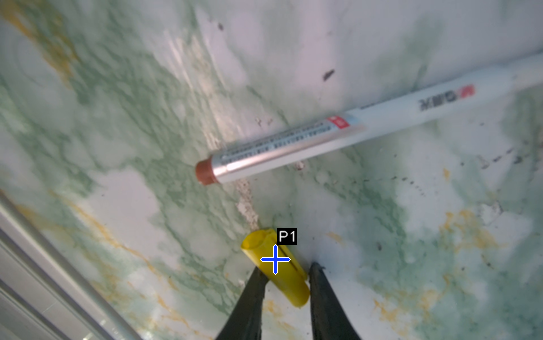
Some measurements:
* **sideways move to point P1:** Left: 0.4 centimetres
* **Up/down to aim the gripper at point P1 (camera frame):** Up
